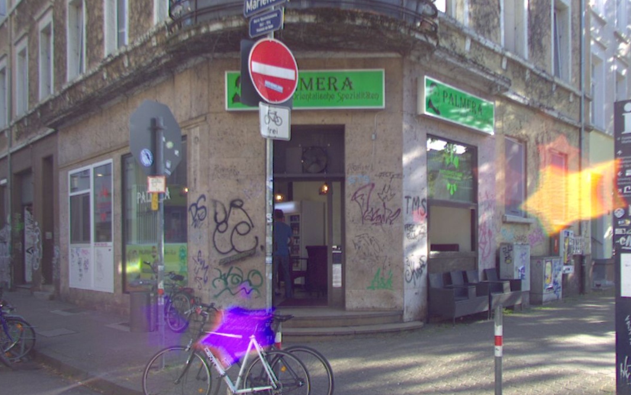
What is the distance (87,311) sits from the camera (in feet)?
43.8

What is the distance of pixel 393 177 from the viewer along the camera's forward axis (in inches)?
369

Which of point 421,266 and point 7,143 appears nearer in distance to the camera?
point 421,266

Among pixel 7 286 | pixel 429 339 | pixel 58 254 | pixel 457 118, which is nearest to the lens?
pixel 429 339

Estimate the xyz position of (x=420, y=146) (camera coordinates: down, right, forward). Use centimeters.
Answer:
(-81, 174, 976)

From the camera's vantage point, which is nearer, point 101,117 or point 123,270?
point 123,270

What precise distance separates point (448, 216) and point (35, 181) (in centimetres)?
1203

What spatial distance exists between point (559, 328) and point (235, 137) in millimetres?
6052

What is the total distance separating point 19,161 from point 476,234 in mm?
14420

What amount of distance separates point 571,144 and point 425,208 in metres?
7.45

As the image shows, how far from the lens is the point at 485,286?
33.8 ft

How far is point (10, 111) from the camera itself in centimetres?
1955

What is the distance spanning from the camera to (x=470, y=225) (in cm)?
1126

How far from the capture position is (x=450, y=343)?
8.14 metres

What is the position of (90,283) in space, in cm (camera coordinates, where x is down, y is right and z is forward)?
(190, -504, 1330)

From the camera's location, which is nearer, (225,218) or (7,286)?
(225,218)

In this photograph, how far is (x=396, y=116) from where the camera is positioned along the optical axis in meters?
9.44

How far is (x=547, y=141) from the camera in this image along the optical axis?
46.2 ft

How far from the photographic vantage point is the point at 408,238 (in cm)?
941

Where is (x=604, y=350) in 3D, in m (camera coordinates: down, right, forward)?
(1.98, 3.85, 7.65)

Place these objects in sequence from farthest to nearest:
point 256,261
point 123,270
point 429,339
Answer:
1. point 123,270
2. point 256,261
3. point 429,339

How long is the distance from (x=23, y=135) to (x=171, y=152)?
12.9 metres

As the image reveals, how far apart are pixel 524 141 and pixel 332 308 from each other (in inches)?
255
